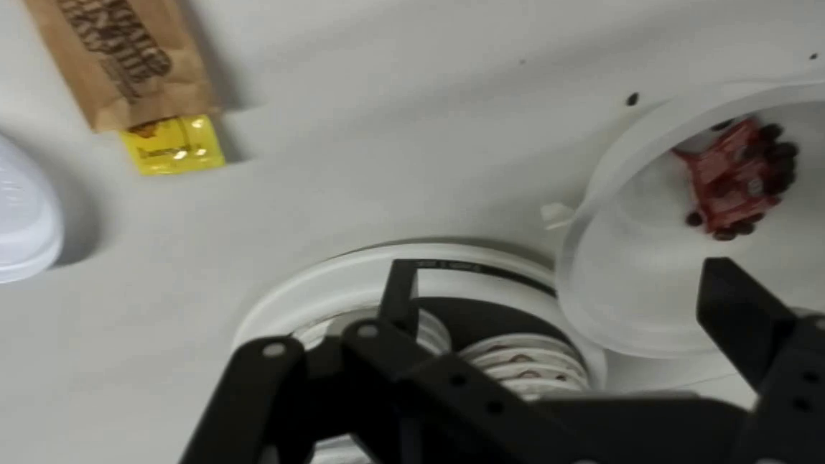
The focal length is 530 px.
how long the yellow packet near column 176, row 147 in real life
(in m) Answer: Best guess, 0.037 m.
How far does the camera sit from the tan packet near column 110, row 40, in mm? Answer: Its depth is about 183 mm.
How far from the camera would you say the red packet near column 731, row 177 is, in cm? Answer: Its depth is about 24.5 cm.
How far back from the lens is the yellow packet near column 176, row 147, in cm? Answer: That's 21.3 cm.
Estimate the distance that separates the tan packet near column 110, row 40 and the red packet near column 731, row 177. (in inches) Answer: approx 10.2 in
